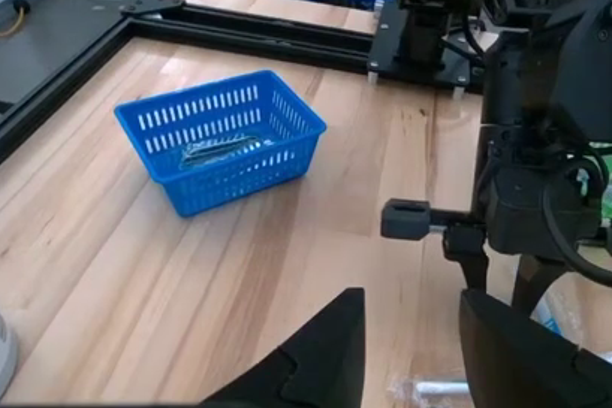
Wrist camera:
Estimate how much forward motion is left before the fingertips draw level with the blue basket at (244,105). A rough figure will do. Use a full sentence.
The axial distance from the jaws to the blue basket at (244,105) is 16 inches.

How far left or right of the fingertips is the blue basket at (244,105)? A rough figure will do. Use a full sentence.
The TCP must translate sideways to align with the blue basket at (244,105), by 5 inches left.

